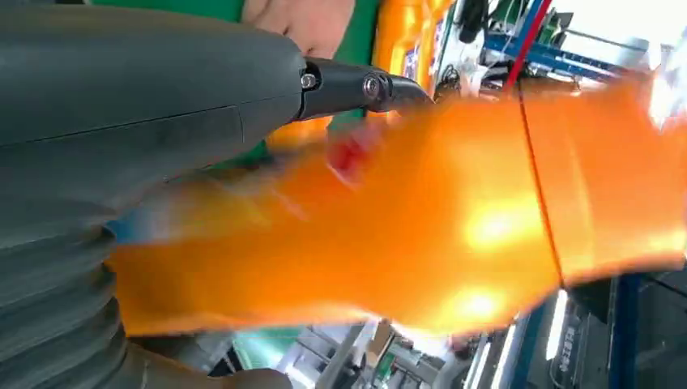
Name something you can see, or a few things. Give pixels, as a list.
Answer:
- bottle (454,243)

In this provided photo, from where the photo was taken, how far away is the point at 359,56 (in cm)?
46.6
